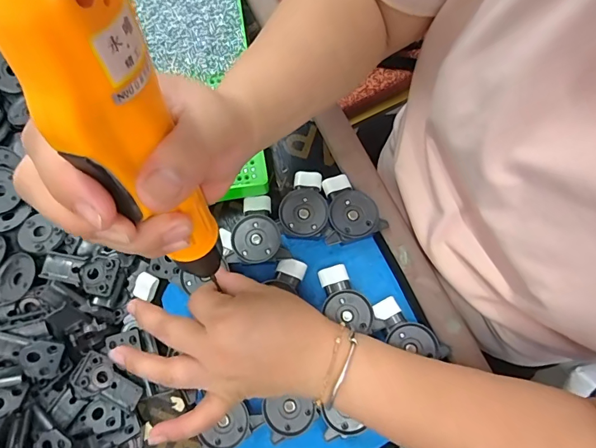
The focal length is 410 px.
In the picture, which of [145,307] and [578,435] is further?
[145,307]

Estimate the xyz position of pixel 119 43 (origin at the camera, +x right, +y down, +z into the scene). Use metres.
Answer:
(-0.051, -0.052, 0.118)

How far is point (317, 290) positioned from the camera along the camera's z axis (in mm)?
369

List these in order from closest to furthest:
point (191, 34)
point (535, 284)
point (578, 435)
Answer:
point (578, 435), point (535, 284), point (191, 34)

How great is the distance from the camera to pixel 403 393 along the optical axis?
25.9 cm

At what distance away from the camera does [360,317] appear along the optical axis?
0.343m

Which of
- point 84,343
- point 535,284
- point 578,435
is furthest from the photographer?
point 84,343

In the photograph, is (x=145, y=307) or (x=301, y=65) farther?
(x=145, y=307)

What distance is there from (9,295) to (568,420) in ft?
1.393

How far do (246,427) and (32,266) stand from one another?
232 mm

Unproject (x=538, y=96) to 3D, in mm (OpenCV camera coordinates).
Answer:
(137, -72, 233)

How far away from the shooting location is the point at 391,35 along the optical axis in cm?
32.6

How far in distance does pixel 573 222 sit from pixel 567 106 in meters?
0.066

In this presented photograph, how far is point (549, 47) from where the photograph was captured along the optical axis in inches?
8.61

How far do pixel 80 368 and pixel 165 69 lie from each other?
0.289m

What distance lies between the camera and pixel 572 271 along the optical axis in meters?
0.248

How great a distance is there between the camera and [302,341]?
0.273 meters

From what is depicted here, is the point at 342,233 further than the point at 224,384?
Yes

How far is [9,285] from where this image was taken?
358mm

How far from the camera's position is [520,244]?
10.77 inches

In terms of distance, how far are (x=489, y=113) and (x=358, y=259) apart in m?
0.169

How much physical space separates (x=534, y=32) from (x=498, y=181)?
0.088 m

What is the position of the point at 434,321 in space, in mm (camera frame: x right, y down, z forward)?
(119, 85, 358)
